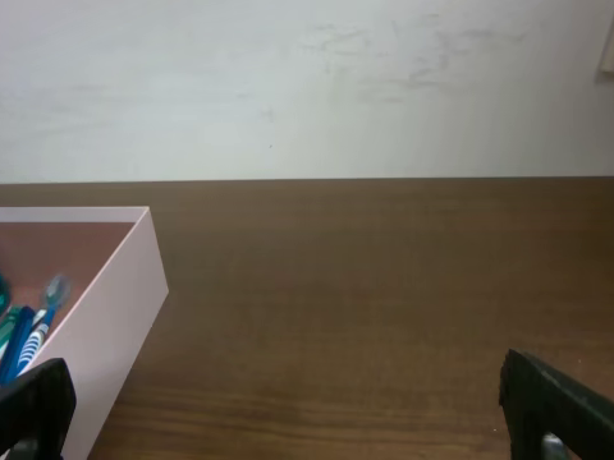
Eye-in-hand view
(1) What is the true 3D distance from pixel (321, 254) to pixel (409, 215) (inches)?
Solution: 5.5in
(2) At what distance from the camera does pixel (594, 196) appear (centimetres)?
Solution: 56.3cm
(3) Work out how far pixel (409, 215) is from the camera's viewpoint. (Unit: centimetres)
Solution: 52.2cm
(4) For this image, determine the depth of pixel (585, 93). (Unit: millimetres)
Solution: 558mm
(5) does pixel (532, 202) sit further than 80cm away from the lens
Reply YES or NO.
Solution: NO
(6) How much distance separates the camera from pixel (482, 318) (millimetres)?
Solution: 361mm
